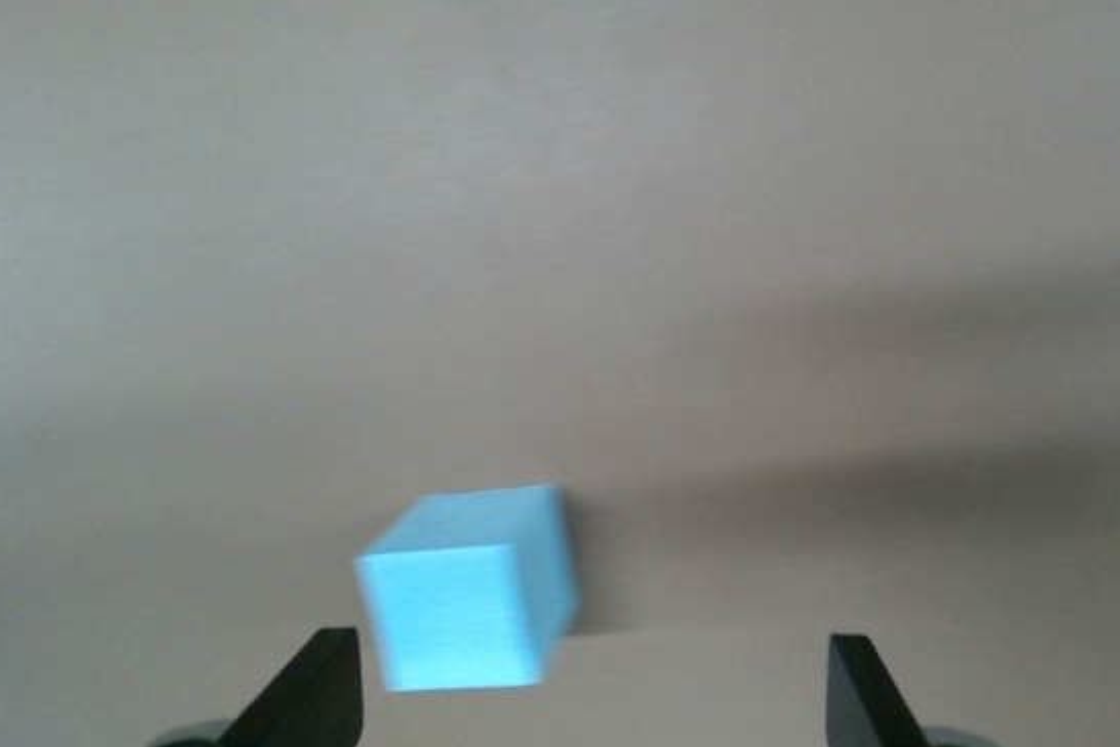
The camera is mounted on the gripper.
Measured side to side, is the blue block at <468, 587> larger than 5 centimeters? Return a boolean.
True
